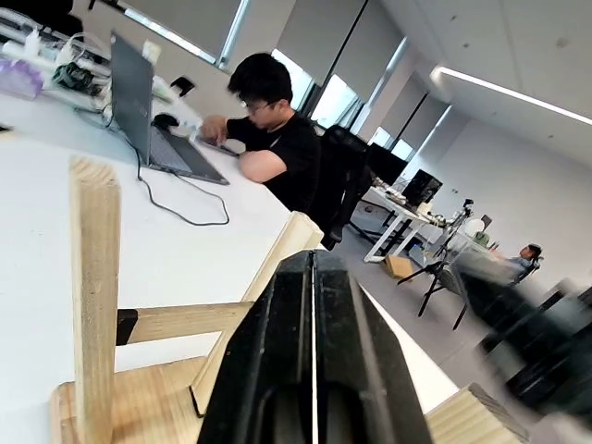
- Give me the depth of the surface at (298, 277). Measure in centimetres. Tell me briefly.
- In camera coordinates, the surface at (298, 277) has a depth of 7.2 cm.
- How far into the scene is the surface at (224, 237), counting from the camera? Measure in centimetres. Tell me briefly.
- Seen from the camera, the surface at (224, 237) lies at a depth of 61.3 cm.
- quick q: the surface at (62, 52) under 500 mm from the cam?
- no
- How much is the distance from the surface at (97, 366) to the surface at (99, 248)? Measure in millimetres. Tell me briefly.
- Between the surface at (97, 366) and the surface at (99, 248), the distance is 70 mm.
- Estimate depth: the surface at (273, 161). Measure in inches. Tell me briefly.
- The range from the camera to the surface at (273, 161) is 41.0 in.
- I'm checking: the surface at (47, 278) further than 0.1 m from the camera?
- yes
